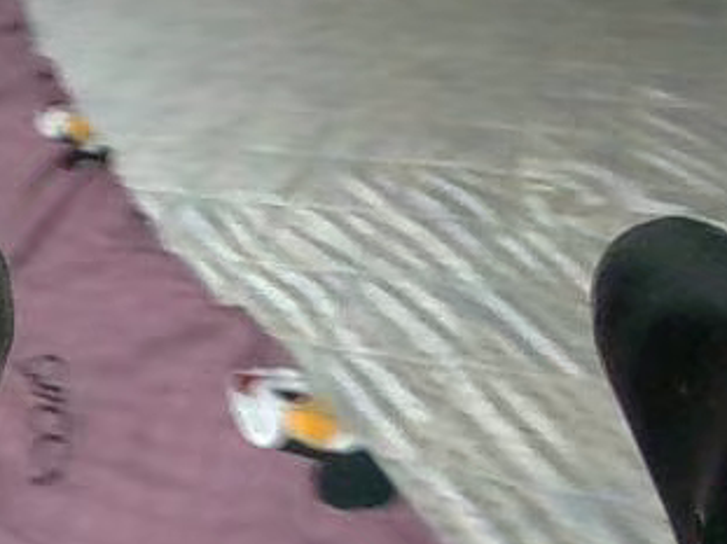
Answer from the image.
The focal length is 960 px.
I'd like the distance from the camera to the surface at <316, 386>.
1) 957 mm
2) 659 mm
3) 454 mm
2
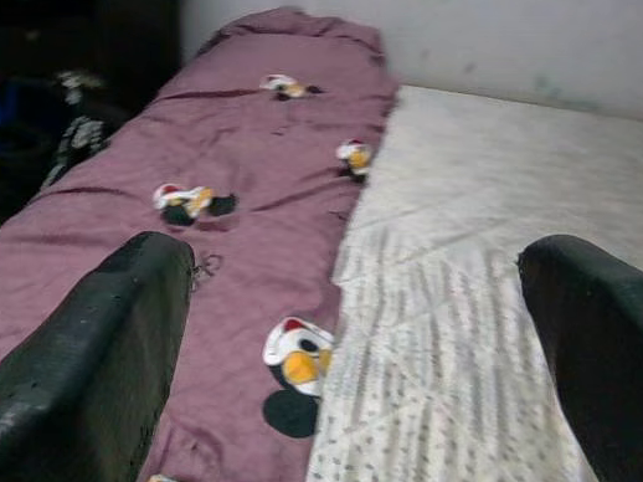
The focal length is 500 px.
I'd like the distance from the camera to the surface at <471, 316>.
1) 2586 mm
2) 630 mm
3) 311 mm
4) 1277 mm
2
